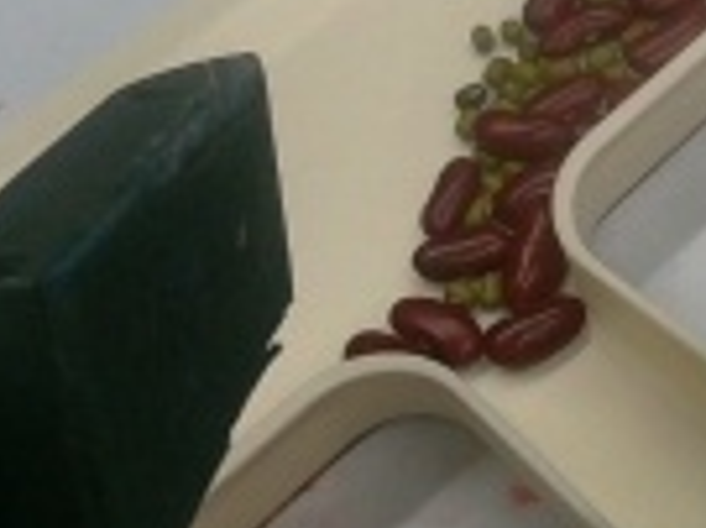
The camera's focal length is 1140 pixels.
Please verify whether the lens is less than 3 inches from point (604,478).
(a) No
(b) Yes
(a) No
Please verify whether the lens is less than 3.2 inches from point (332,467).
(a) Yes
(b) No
(b) No
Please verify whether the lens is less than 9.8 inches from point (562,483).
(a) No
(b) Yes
(b) Yes
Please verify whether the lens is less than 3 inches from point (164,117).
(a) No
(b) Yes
(a) No
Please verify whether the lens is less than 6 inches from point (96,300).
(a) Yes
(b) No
(a) Yes
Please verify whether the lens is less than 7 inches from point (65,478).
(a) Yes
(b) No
(a) Yes
